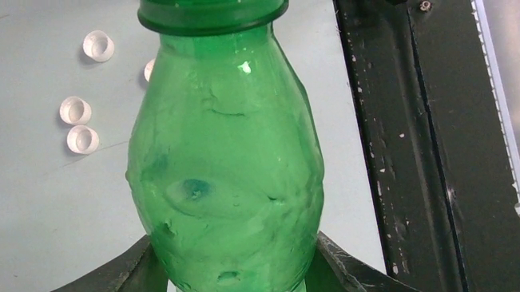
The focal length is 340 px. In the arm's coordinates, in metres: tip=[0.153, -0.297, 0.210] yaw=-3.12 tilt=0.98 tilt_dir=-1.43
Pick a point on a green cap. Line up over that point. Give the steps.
Green cap: pixel (182, 17)
Going straight down, the gripper lands at: (239, 232)
Error right in the picture ≈ 0.005 m, after correcting for the viewing angle (in raw pixels, the point is left of the landing spot)
Error up in the picture ≈ 0.045 m
Picture right, in the arm's axes = (cos(yaw), sin(yaw)) = (cos(-3.12), sin(-3.12)) = (-1.000, -0.022)
Picture up, in the arm's axes = (-sin(yaw), cos(yaw)) = (0.022, -1.000)
Move = error right · picture right + error up · picture up = 0.005 · (-1.000, -0.022) + 0.045 · (0.022, -1.000) = (-0.004, -0.045) m
Goal = tip + move = (0.153, -0.297) + (-0.004, -0.045) = (0.149, -0.342) m
Length of the move = √((-0.004)² + (-0.045)²) = 0.045 m
Lined up before moving (within 0.02 m)? 0.045 ≥ 0.02, so no
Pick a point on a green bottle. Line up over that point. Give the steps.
Green bottle: pixel (224, 175)
Going straight down, the gripper lands at: (239, 232)
Error right in the picture ≈ 0.009 m, after correcting for the viewing angle (in raw pixels, the point is left of the landing spot)
Error up in the picture ≈ 0.016 m
Picture right, in the arm's axes = (cos(yaw), sin(yaw)) = (cos(-3.12), sin(-3.12)) = (-1.000, -0.022)
Picture up, in the arm's axes = (-sin(yaw), cos(yaw)) = (0.022, -1.000)
Move = error right · picture right + error up · picture up = 0.009 · (-1.000, -0.022) + 0.016 · (0.022, -1.000) = (-0.009, -0.016) m
Goal = tip + move = (0.153, -0.297) + (-0.009, -0.016) = (0.144, -0.313) m
Length of the move = √((-0.009)² + (-0.016)²) = 0.018 m
Lined up before moving (within 0.02 m)? 0.018 < 0.02, so yes
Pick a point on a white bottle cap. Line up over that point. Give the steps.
White bottle cap: pixel (81, 139)
Going straight down, the gripper lands at: (239, 232)
Error right in the picture ≈ -0.215 m
Error up in the picture ≈ 0.098 m
Picture right, in the arm's axes = (cos(yaw), sin(yaw)) = (cos(-3.12), sin(-3.12)) = (-1.000, -0.022)
Picture up, in the arm's axes = (-sin(yaw), cos(yaw)) = (0.022, -1.000)
Move = error right · picture right + error up · picture up = -0.215 · (-1.000, -0.022) + 0.098 · (0.022, -1.000) = (0.217, -0.093) m
Goal = tip + move = (0.153, -0.297) + (0.217, -0.093) = (0.370, -0.390) m
Length of the move = √(0.217² + (-0.093)²) = 0.236 m
Lined up before moving (within 0.02 m)? 0.236 ≥ 0.02, so no
